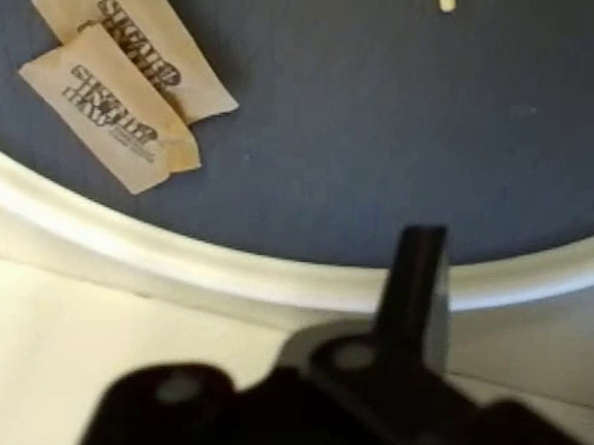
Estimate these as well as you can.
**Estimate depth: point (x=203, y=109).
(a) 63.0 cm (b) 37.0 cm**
b

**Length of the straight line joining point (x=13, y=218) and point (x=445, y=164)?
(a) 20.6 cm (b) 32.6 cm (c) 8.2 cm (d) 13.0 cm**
a

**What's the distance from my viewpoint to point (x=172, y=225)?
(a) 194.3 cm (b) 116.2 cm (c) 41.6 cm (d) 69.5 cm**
c

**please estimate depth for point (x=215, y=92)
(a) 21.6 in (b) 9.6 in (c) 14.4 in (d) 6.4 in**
c

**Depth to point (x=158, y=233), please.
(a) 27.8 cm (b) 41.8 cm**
b

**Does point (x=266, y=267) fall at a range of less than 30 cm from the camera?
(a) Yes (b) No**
b

